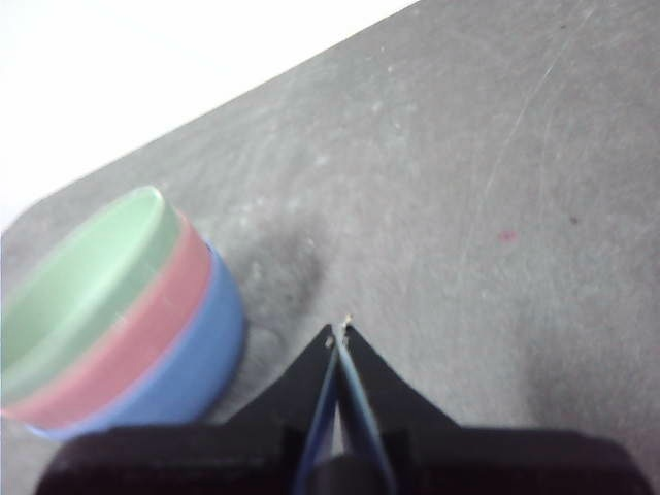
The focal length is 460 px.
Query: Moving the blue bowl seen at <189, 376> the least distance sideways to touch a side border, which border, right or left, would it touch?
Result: left
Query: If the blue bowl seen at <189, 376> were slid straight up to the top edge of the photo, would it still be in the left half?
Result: yes
